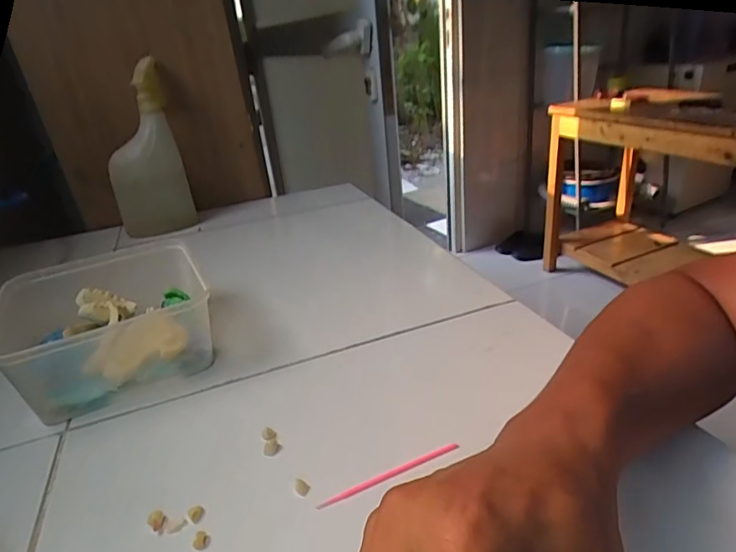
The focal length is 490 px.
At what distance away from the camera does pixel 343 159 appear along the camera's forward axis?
1.238m

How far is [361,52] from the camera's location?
83.0 cm

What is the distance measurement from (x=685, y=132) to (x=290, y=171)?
1.101 m

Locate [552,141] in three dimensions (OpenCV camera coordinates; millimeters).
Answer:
(720, -524, 1912)

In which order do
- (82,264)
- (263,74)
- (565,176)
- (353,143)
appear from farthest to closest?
(565,176) → (263,74) → (353,143) → (82,264)

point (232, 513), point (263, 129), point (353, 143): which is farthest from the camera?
point (263, 129)

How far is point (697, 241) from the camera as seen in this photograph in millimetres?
1916

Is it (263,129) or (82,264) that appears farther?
(263,129)

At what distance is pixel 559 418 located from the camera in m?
0.222

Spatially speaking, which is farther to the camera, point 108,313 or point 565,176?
point 565,176

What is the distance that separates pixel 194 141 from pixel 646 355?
0.719 m

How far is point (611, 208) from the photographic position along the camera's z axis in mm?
2126

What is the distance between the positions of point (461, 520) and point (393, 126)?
83.1cm

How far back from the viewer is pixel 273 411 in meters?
0.380

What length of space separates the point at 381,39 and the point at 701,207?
2.112 meters

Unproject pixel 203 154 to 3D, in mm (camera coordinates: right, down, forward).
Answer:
(-269, -199, 801)

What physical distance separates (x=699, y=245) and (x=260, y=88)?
5.666ft

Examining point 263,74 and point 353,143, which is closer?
point 353,143

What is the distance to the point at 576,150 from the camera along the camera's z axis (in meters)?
1.894

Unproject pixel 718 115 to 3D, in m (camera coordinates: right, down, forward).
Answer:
(0.985, -0.452, 1.375)

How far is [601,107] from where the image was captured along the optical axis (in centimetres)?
161.5

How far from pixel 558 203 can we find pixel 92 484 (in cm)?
203.3

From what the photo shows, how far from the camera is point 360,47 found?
82.1 centimetres
